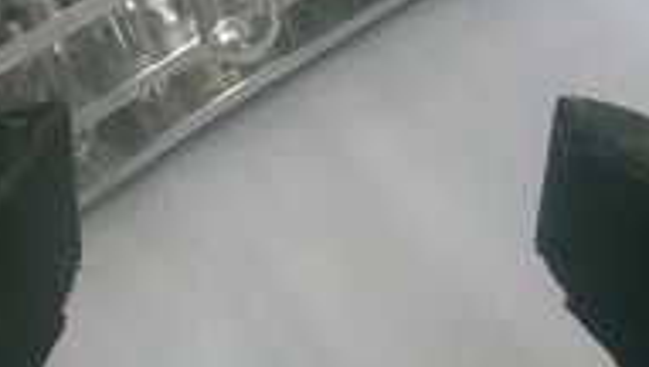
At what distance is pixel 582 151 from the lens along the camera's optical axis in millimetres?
94

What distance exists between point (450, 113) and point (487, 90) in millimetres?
14

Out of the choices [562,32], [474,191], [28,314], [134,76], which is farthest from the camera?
[562,32]

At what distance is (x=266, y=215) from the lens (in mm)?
207

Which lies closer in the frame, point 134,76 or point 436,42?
point 134,76

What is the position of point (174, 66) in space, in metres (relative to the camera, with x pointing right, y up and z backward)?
(-0.039, 0.030, -0.188)

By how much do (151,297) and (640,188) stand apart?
14.1 centimetres

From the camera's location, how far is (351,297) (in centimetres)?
19.4

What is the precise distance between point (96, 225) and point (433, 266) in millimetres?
95

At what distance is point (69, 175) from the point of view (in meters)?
0.097

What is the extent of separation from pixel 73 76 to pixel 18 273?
0.362 feet

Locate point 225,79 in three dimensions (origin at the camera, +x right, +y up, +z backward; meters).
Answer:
(-0.029, 0.030, -0.212)

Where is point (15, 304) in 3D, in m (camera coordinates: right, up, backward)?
(-0.034, -0.013, -0.078)

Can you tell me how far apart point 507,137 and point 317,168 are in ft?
0.181

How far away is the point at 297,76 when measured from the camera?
9.19 inches

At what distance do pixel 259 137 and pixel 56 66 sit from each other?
0.221 feet

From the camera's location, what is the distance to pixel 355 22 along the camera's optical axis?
0.227 metres

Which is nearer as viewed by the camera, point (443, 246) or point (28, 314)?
point (28, 314)

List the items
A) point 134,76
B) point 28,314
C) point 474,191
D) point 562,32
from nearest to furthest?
point 28,314 < point 134,76 < point 474,191 < point 562,32

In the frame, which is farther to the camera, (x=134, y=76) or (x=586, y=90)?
(x=586, y=90)

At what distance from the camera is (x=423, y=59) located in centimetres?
23.5

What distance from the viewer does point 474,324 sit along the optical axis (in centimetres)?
18.9

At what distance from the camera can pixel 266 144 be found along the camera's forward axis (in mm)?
220
